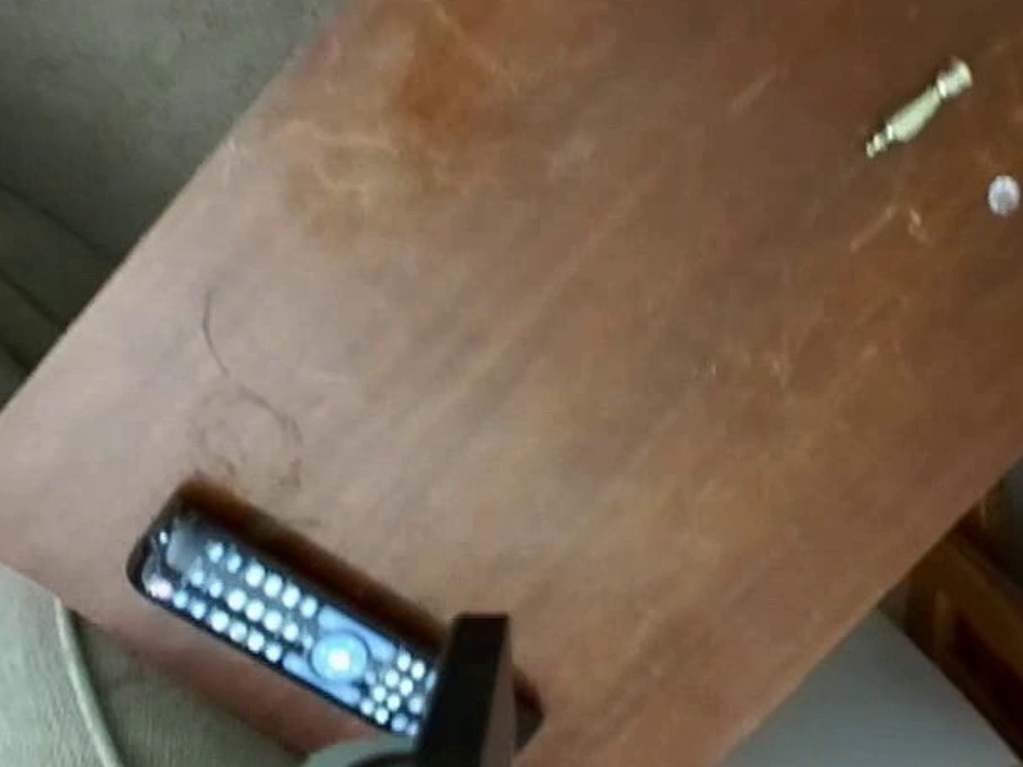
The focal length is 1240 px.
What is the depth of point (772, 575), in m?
0.637
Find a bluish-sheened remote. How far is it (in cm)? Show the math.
Location: (206, 575)
Edge pixels: (265, 662), (313, 583)
Span in pixels = √((313 − 265)² + (662 − 583)²) = 92 px
Physical span ≈ 4.4 cm
Distance from the camera = focal length × physical span ÷ span in pixels = 1240 × 4.4 ÷ 92 = 59.3 cm
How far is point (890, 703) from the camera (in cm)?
101.2
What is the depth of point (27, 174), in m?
1.010
